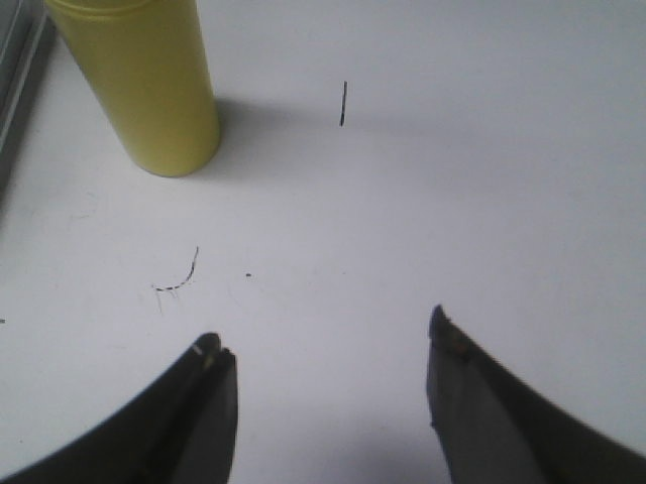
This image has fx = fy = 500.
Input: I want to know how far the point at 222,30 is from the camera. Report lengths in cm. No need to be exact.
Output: 38
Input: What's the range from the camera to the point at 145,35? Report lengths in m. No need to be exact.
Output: 0.22
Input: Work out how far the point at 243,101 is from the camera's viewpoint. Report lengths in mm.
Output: 359
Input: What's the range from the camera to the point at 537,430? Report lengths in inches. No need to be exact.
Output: 3
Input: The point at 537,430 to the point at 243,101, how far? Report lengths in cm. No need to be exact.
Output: 32
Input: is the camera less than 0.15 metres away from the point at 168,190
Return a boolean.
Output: False
